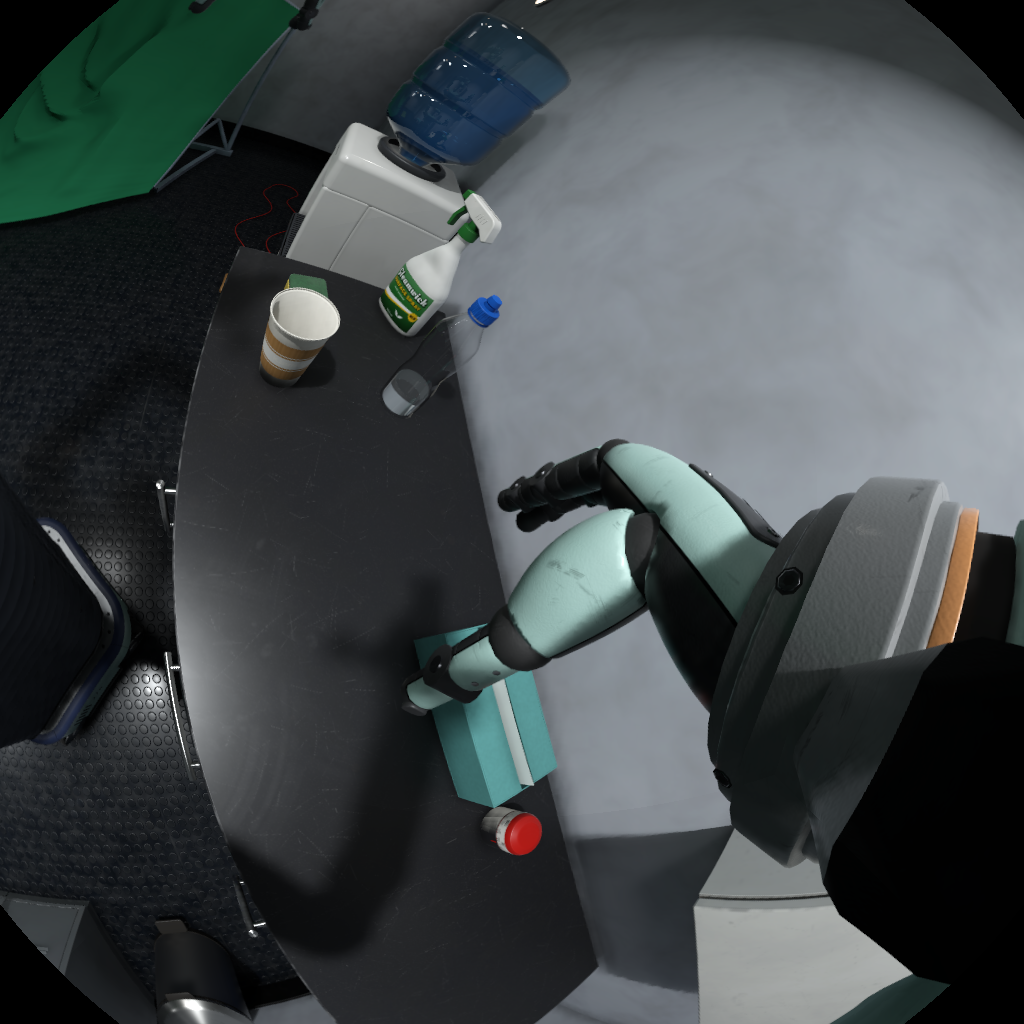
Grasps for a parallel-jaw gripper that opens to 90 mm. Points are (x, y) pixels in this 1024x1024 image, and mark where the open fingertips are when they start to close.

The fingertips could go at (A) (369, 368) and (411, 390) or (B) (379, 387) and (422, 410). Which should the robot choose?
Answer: B

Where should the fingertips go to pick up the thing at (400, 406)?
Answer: [[384, 379], [421, 411]]

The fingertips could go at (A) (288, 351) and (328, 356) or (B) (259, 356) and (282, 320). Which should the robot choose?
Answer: B

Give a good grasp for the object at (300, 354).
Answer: [[258, 336], [324, 358]]

